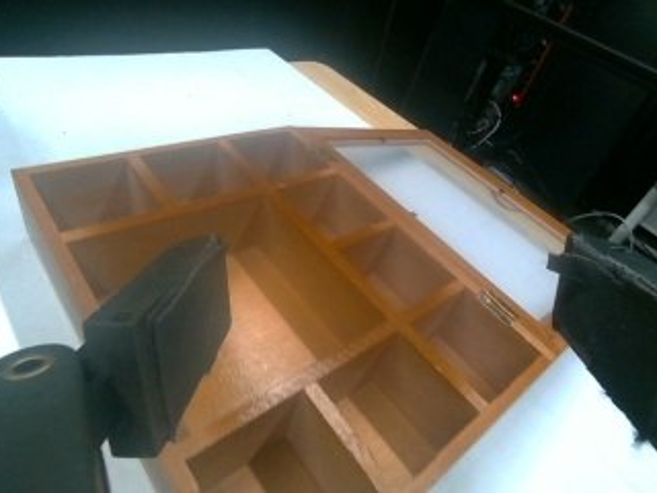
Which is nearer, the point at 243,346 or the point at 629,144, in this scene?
the point at 243,346

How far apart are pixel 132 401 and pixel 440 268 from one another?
0.767 ft

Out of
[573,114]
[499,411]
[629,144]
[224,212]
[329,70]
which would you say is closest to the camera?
[499,411]

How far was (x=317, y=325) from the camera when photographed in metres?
0.28

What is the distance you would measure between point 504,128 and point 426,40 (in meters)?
0.70

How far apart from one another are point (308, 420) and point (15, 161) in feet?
0.97

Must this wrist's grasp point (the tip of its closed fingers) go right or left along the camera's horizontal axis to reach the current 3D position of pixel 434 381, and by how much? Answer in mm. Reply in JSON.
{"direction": "right", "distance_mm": 37}

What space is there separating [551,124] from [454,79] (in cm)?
47.6

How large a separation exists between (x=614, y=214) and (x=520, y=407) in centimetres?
153.6

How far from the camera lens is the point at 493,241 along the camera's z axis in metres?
0.40

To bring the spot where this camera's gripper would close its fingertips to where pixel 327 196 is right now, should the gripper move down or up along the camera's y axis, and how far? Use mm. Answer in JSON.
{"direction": "up", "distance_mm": 44}

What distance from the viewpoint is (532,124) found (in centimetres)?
179.2

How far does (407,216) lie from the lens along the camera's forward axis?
311 mm

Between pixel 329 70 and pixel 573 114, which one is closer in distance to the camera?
pixel 329 70

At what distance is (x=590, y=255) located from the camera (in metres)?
0.08

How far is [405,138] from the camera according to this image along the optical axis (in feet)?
1.48

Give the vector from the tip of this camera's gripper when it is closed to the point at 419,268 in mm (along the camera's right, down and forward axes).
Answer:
(45, 8, 180)

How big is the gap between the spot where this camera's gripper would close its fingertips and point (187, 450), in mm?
110

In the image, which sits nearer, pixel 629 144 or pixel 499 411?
pixel 499 411

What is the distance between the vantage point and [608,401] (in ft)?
0.95

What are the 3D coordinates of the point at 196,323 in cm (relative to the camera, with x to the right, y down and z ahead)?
(-2.4, 1.4, 8.2)

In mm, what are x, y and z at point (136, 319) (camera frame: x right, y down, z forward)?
(-27, 10, 64)

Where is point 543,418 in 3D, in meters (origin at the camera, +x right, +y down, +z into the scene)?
(0.134, 0.107, 0.270)

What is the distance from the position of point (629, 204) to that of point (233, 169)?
1.60m

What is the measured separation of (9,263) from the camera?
272 millimetres

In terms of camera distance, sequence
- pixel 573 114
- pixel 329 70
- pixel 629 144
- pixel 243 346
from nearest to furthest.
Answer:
pixel 243 346, pixel 329 70, pixel 629 144, pixel 573 114

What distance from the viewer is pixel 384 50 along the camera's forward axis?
1.35m
